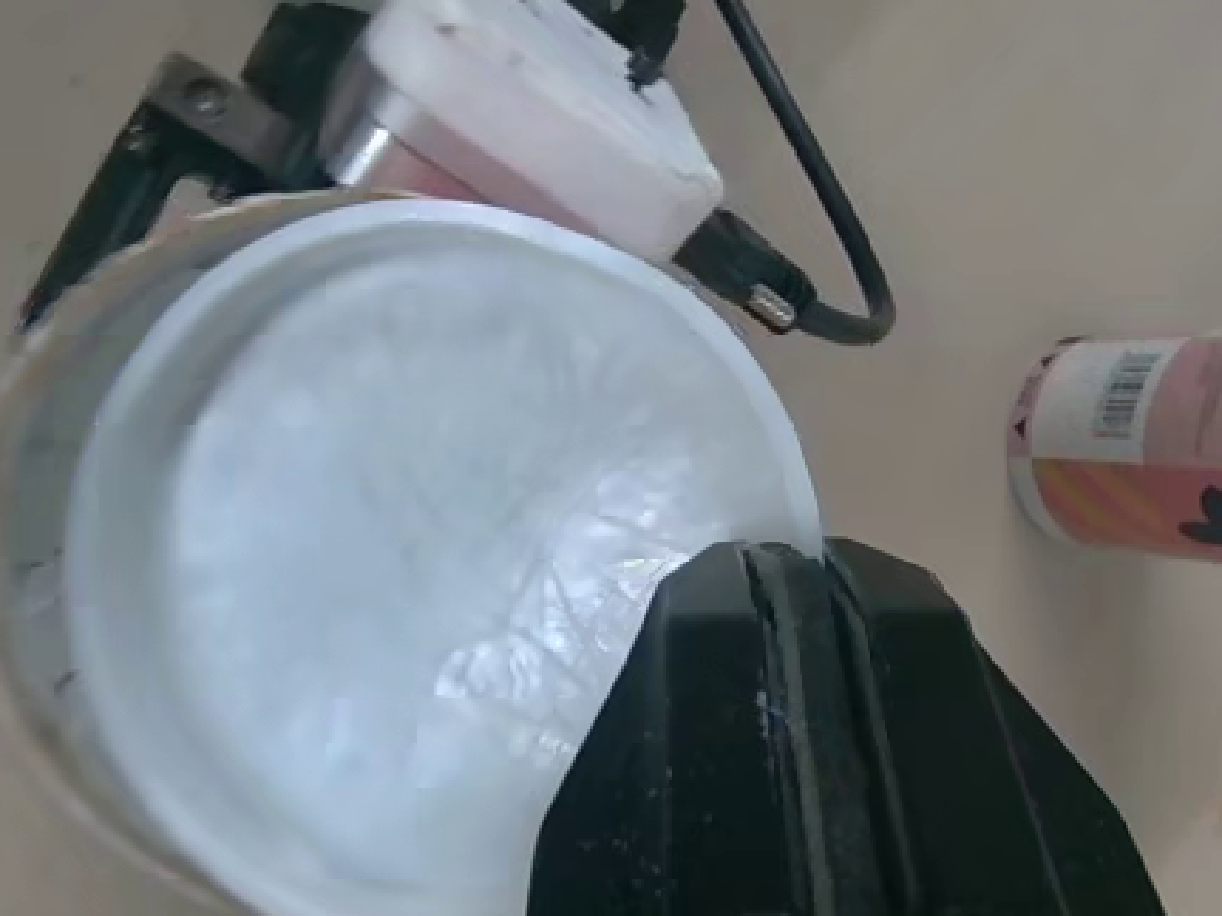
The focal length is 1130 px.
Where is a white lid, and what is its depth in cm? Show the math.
Location: (401, 469)
Opposite edges: (179, 847), (624, 255)
Apparent size = sqrt((624 - 179)^2 + (847 - 255)^2) = 741 px
True size: about 6.3 cm
Depth = focal length * true size / apparent size = 1130 * 6.3 / 741 = 9.6 cm
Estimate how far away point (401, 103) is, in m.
0.113
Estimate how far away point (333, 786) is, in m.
0.100
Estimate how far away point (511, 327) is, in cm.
10.4
